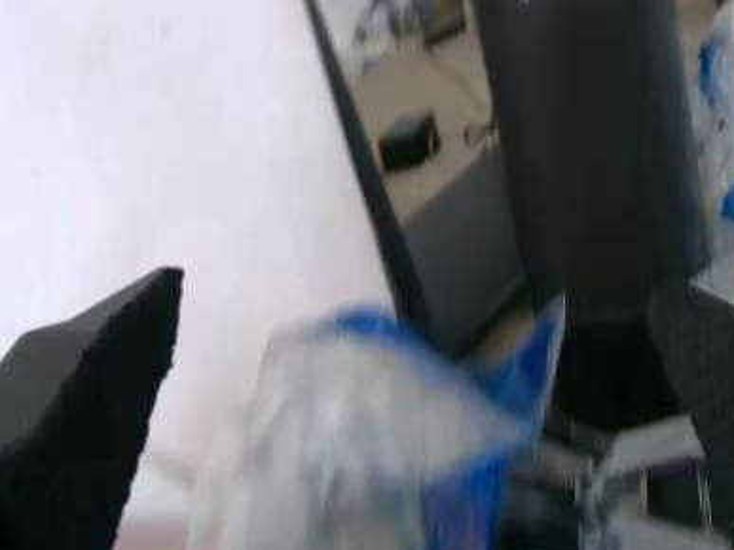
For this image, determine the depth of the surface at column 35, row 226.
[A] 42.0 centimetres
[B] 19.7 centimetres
A
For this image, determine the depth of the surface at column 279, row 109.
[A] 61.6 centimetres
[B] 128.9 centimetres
A
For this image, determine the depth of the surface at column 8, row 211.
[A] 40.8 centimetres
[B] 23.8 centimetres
A
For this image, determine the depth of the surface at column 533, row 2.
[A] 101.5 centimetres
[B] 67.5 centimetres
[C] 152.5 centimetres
B
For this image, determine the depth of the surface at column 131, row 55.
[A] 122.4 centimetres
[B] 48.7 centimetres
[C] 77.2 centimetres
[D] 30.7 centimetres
B
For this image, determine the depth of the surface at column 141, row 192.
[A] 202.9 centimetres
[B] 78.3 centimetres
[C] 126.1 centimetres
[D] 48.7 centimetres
D
